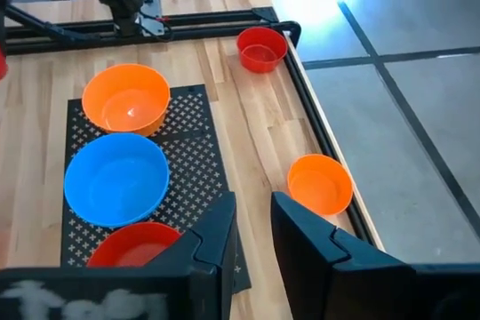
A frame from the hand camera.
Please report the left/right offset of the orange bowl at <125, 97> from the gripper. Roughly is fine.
From here, 17 centimeters left.
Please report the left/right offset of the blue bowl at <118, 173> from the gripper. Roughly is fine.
From here, 16 centimeters left.
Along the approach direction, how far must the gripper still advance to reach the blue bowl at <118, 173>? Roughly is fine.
Around 26 centimeters forward.
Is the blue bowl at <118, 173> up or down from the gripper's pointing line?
Move the gripper down.
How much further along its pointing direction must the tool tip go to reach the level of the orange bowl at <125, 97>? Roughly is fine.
35 centimeters more.
